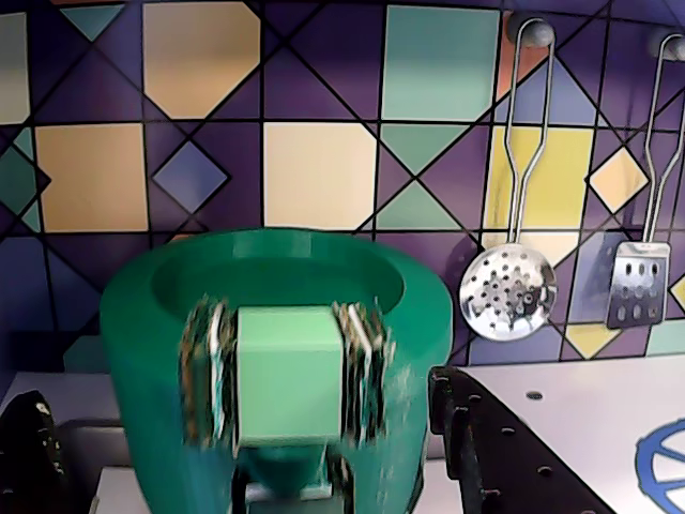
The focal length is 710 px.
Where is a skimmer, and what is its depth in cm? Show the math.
Position in the image: (507, 290)
Opposite edges: (498, 341), (555, 37)
Apparent size = √((555 - 498)² + (341 - 37)²) = 309 px
Actual size ≈ 15.4 cm
Depth = focal length × actual size / apparent size = 710 × 15.4 / 309 = 35.4 cm
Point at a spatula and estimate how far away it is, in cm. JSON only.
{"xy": [639, 283], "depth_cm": 37.3}
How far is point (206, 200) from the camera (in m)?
0.33
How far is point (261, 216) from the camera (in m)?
0.34
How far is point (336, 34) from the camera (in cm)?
30.9
